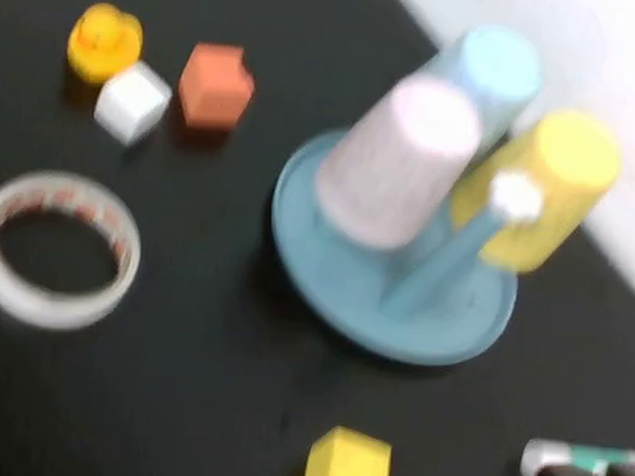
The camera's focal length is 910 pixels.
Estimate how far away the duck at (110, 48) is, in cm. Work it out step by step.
Physical span ≈ 4.5 cm
Edges: (73, 29), (136, 62)
Span in the image = √((136 - 73)² + (62 - 29)²) = 71 px
Distance from the camera = focal length · physical span / span in the image = 910 · 4.5 / 71 = 57.7 cm
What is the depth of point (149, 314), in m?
0.523
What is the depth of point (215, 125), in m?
0.612
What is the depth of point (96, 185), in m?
0.554
